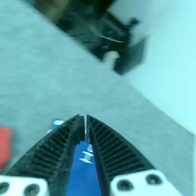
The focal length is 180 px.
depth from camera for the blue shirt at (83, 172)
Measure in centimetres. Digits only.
32.1
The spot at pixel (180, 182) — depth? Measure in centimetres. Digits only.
47.3
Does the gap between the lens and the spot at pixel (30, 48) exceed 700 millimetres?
No.
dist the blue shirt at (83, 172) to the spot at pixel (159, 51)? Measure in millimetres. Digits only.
865
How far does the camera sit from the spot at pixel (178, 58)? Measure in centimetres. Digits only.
85.5
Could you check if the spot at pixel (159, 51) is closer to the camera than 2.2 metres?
Yes.
